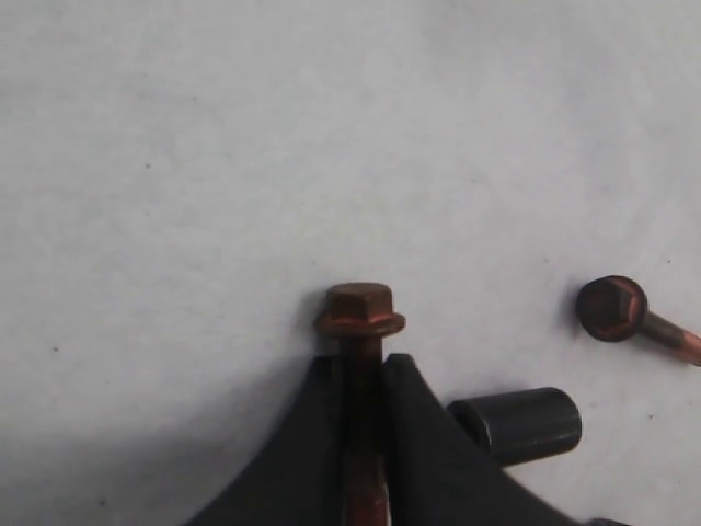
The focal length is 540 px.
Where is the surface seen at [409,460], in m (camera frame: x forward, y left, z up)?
(0.081, -0.008, -0.033)

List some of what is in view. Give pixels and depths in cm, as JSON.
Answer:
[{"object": "short black sleeve", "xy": [520, 423], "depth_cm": 12.6}, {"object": "rusty bolt", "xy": [360, 312], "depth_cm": 10.8}]

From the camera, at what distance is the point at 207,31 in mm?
112

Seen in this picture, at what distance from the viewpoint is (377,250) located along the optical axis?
126 mm

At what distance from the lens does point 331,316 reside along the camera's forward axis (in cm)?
11.1

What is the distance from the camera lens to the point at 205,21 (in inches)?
4.39

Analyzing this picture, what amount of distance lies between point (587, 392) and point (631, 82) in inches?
3.70

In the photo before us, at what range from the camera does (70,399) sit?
0.323 feet

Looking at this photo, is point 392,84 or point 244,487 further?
point 392,84

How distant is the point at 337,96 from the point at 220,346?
2.39 inches

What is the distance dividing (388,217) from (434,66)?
41mm

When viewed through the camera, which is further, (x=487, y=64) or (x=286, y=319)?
(x=487, y=64)

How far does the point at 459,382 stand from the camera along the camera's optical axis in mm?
135

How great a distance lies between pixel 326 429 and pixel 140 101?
71 millimetres

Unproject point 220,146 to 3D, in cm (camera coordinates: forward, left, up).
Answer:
(11.2, 2.8, 1.9)

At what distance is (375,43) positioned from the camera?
0.13 metres

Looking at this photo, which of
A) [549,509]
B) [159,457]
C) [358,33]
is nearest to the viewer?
[549,509]

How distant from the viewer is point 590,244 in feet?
0.51
